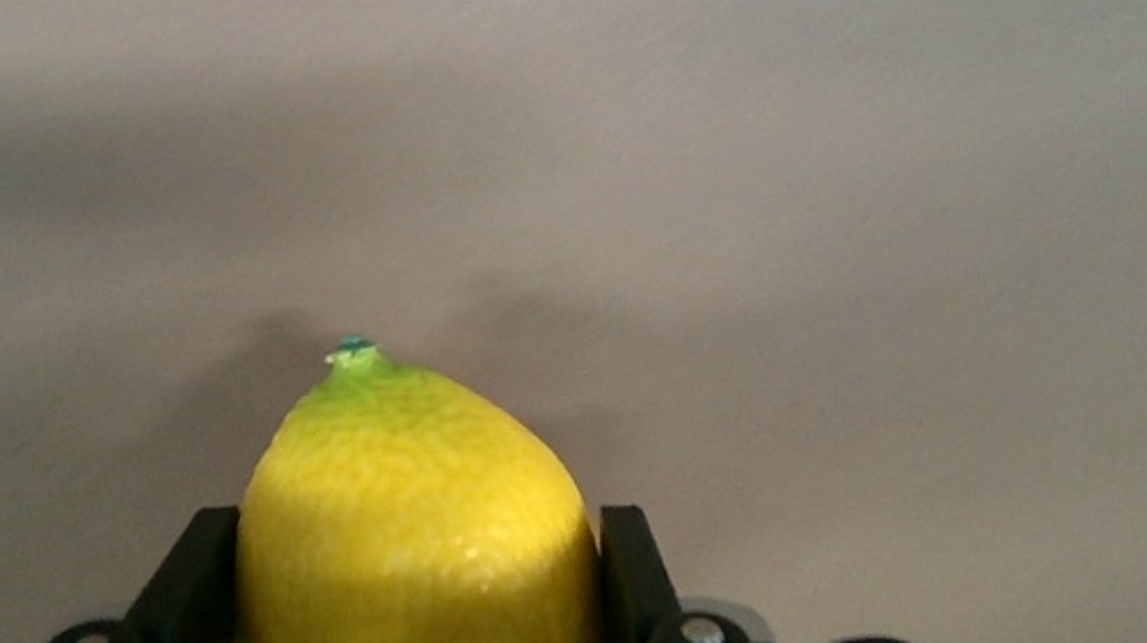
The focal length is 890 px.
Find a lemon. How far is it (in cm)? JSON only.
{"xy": [415, 568], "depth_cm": 12.8}
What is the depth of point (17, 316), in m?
0.191
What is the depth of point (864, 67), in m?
0.194
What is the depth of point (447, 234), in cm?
19.5
